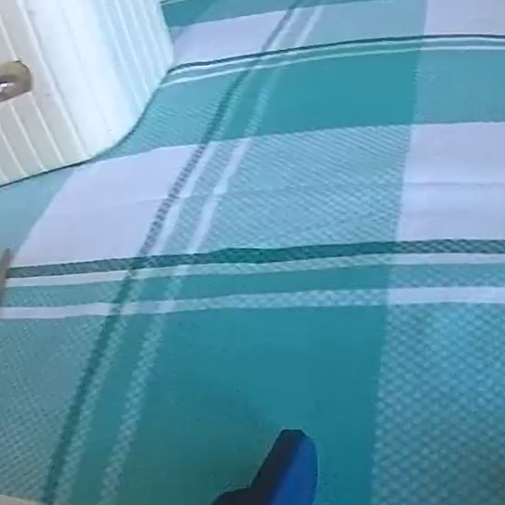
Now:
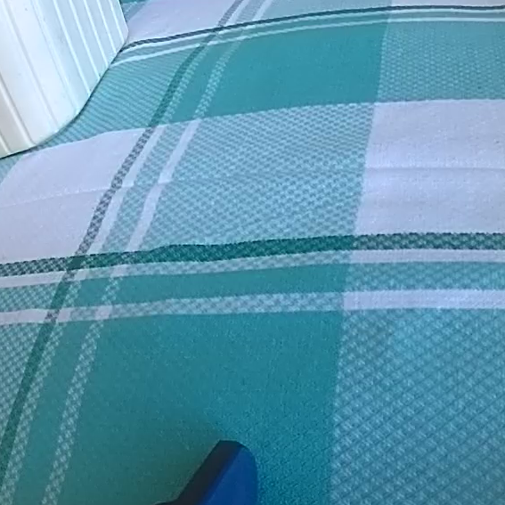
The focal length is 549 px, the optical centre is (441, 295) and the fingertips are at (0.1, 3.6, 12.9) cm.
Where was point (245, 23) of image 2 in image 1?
[287, 49]
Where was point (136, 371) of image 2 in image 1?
[199, 357]
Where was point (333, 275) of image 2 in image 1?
[378, 275]
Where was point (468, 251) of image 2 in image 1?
[497, 255]
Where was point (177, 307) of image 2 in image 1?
[237, 302]
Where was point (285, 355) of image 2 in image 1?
[335, 343]
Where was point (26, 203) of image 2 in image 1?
[86, 209]
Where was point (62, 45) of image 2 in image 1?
[117, 65]
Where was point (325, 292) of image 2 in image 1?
[371, 289]
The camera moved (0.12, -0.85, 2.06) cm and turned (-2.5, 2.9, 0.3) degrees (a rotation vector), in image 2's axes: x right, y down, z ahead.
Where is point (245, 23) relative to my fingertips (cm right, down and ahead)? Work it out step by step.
In image 1: (287, 49)
Lens distortion: too large to triangulate
Depth by eye ≈ 26.4 cm
Right of the camera ≈ -10.9 cm
Down from the camera ≈ -15.1 cm
Offset = (right, down, depth) − fingertips = (-10.9, -15.1, 26.4) − (0.1, 3.6, 12.9) = (-11.0, -18.7, 13.5) cm
Between the fingers? no
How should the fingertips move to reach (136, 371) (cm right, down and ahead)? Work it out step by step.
In image 1: (199, 357)
Lens distortion: too large to triangulate
Depth by eye ≈ 13.2 cm
Right of the camera ≈ -8.3 cm
Down from the camera ≈ 2.1 cm
Offset = (right, down, depth) − fingertips = (-8.3, 2.1, 13.2) − (0.1, 3.6, 12.9) = (-8.4, -1.5, 0.3) cm
Between the fingers? no
